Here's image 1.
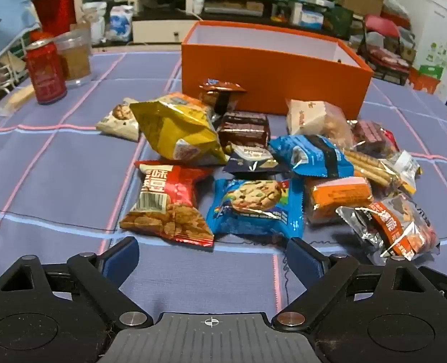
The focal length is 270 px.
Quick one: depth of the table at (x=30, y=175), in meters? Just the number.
0.280

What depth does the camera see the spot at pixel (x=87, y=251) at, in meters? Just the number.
0.221

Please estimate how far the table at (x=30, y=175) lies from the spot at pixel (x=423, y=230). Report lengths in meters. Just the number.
0.451

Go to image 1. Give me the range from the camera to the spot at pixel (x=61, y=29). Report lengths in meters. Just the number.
1.383

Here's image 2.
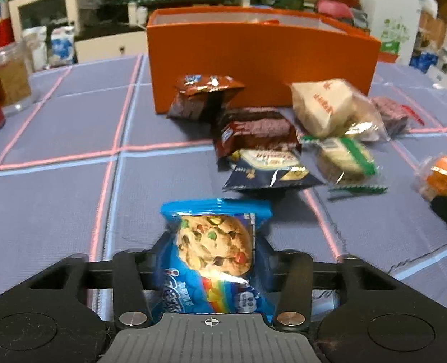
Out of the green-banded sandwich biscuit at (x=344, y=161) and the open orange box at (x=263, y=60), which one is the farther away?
open orange box

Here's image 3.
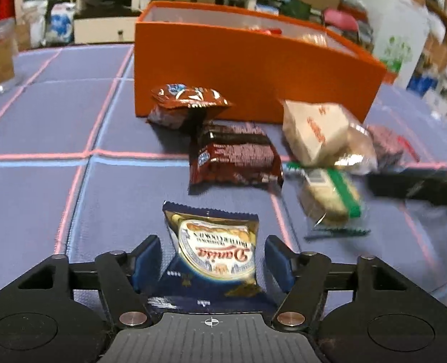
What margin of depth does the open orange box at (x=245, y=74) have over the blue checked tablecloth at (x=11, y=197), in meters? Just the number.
0.082

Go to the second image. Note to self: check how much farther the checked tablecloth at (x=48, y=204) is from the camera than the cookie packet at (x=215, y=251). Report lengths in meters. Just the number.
0.063

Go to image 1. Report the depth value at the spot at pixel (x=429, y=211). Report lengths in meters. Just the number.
0.284

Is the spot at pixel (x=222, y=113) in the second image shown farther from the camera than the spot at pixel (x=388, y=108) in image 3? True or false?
False.

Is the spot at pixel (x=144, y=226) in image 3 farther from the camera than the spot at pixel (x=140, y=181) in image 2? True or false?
False.

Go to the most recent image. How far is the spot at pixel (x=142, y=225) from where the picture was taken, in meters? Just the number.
0.178

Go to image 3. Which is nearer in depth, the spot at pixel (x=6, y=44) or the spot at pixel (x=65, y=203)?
spot at pixel (x=65, y=203)

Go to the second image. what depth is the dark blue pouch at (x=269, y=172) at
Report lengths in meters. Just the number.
0.180

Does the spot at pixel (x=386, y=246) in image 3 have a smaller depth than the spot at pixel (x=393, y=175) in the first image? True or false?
True.

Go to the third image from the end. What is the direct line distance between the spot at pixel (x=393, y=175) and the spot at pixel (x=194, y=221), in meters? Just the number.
0.242

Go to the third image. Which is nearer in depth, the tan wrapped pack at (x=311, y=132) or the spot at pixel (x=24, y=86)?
tan wrapped pack at (x=311, y=132)

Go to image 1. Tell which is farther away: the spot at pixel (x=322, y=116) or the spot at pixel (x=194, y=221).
spot at pixel (x=322, y=116)

